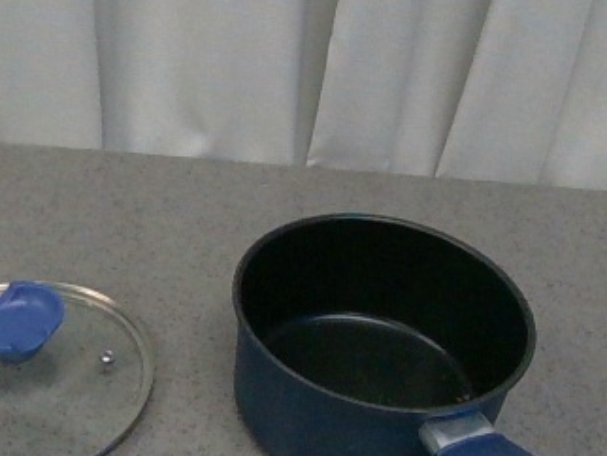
Query: Lateral shift needed to align the end effector with the pot seen at column 381, row 351?
Result: Right 9.3 cm.
Query: Guess how far the pot seen at column 381, row 351 is from the lens.
Result: 50.7 cm.
